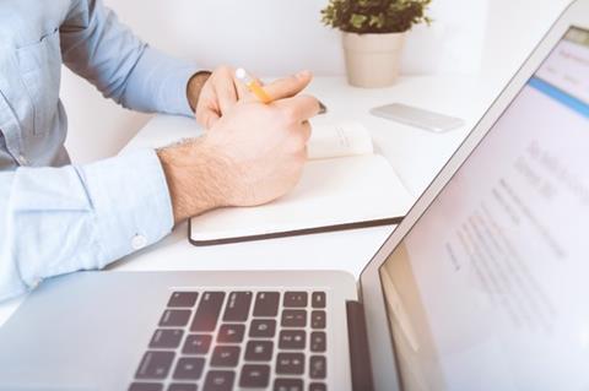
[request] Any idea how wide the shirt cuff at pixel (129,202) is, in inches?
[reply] 3.6 in.
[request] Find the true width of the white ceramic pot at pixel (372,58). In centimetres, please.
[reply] 8.2 cm.
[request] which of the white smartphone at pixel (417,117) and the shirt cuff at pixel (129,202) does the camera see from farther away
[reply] The white smartphone.
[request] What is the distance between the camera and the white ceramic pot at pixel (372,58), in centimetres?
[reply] 112.7 cm.
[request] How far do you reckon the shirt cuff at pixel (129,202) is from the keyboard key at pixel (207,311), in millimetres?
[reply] 147 mm.
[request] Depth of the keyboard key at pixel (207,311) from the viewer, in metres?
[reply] 0.616 m.
